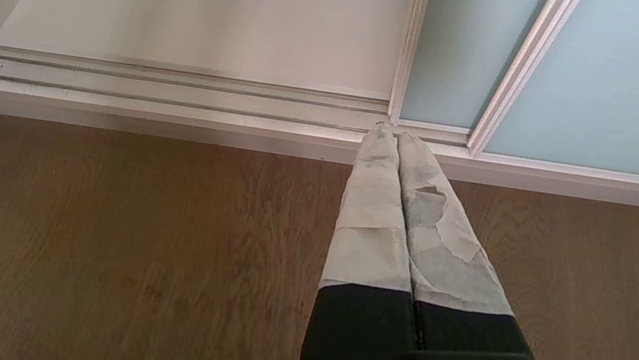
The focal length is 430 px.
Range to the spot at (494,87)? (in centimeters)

57.1 centimeters

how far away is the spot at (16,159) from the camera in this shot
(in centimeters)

76.9 centimeters

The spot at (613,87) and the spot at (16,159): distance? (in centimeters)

91.4 centimeters

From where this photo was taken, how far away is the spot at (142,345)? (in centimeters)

65.0 centimeters

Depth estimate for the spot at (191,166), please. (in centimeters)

76.1 centimeters

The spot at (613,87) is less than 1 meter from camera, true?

yes

